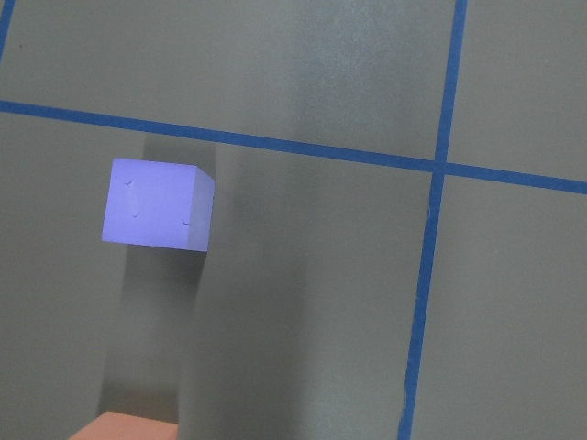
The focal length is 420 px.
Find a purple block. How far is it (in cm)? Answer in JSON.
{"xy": [160, 201], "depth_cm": 29.9}
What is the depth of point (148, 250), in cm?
35.7
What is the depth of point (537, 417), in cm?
33.0
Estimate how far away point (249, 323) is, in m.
0.347
